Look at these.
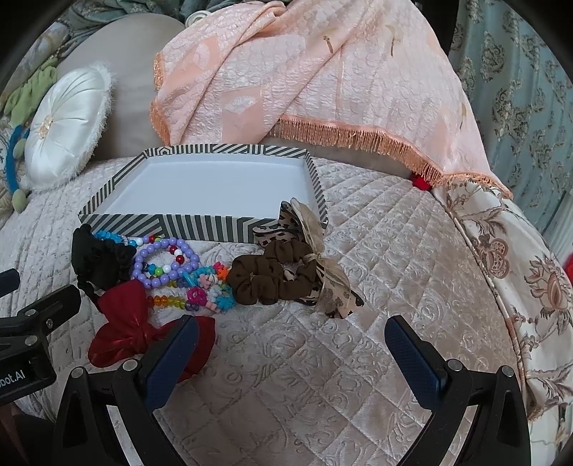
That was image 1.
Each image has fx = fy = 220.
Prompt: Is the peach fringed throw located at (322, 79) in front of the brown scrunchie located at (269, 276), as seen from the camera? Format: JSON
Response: {"value": false}

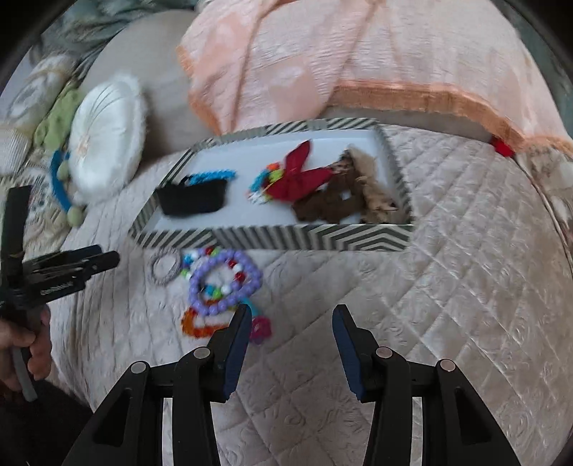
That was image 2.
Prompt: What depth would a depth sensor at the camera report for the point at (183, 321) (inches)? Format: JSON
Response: {"value_in": 7.2}

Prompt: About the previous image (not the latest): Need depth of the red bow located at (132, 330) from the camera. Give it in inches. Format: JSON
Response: {"value_in": 5.0}

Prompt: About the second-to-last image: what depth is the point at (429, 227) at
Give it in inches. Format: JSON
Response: {"value_in": 12.8}

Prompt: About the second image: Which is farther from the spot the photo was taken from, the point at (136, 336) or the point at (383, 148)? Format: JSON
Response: {"value": "point at (383, 148)"}

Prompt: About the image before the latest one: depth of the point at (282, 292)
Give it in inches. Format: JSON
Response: {"value_in": 7.1}

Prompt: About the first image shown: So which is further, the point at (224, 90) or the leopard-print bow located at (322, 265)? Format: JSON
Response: {"value": "point at (224, 90)"}

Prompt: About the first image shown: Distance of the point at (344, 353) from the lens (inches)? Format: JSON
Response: {"value_in": 6.4}

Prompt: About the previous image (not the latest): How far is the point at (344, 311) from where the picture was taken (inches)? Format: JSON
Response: {"value_in": 6.7}

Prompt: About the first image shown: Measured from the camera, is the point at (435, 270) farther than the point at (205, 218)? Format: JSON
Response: {"value": true}

